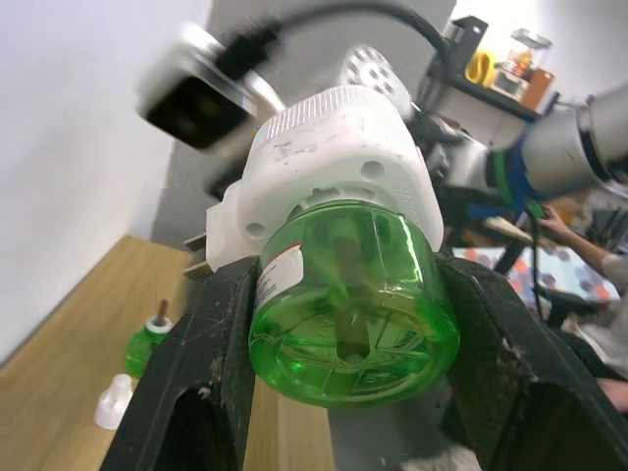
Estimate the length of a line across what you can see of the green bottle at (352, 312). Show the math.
Actual size ≈ 4.5 cm
Endpoints: (345, 201), (358, 405)
Apparent size = sqrt((358 - 345)^2 + (405 - 201)^2) = 204 px
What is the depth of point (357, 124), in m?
0.098
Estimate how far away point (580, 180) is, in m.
0.272
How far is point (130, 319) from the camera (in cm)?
41.4
